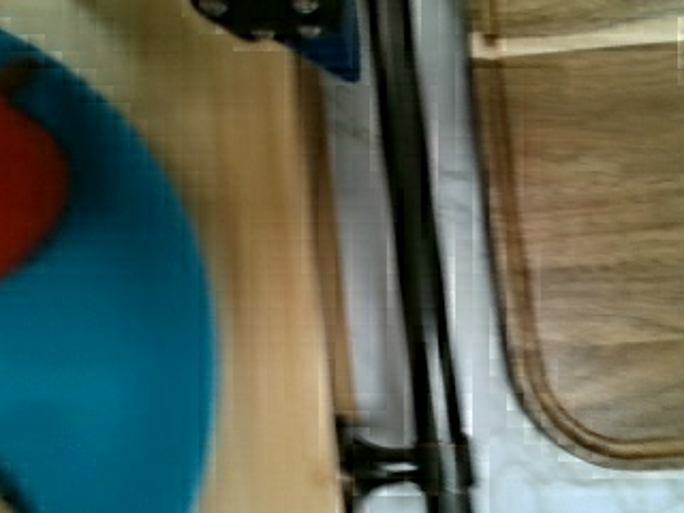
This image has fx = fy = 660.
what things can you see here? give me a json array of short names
["blue round plate", "red object", "light wooden board", "brown wooden board with a groove", "black bar", "white marbled surface"]
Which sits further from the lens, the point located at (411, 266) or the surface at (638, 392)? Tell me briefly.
The surface at (638, 392) is more distant.
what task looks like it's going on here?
it looks like some kind of tabletop kitchen task, maybe moving a red item on or off a blue plate, though it's hard to be sure from this view.
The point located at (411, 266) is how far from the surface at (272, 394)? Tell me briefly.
Somewhere around 8.0 cm.
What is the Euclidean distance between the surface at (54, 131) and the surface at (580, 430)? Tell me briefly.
27.2 cm
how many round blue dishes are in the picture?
just one
